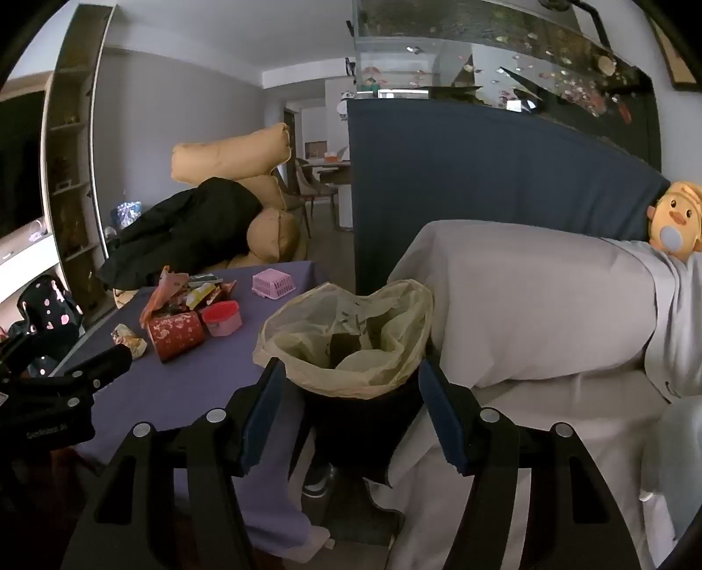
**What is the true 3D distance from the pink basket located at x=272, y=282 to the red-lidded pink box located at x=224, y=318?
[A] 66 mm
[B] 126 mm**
B

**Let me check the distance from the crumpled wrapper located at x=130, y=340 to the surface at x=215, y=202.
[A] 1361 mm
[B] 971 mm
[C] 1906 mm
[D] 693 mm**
D

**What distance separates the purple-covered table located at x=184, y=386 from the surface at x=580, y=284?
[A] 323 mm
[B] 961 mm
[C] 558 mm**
C

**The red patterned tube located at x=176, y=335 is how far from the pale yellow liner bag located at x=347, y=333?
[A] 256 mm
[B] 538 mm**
A

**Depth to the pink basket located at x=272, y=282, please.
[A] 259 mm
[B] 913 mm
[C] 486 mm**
C

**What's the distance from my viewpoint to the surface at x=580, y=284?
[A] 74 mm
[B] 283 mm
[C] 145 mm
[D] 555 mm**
B

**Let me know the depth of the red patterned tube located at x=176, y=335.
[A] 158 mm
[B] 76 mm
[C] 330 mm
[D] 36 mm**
C

